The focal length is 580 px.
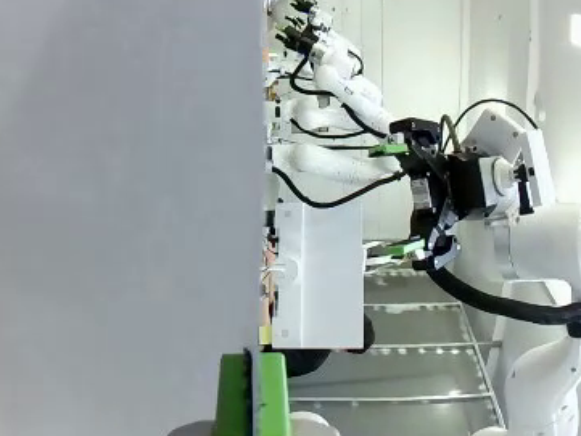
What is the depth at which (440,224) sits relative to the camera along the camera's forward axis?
58.1 cm

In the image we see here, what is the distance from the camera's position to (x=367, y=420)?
163.17 inches

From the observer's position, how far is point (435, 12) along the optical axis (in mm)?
4779

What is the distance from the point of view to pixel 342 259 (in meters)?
2.44

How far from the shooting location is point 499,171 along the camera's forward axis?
22.83 inches

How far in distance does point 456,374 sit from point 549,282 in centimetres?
411.9

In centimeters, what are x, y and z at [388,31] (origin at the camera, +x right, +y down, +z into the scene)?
(88.2, -161.7, 487.3)

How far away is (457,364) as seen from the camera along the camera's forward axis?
4.59m

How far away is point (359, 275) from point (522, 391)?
1683 mm

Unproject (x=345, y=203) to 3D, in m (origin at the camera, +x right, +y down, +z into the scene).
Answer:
(0.228, -0.059, 2.410)

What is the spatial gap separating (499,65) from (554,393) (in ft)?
13.06

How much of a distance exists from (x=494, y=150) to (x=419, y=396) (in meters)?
4.07

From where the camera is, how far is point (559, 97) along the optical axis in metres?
3.34

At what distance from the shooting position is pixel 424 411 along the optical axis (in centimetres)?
419.0

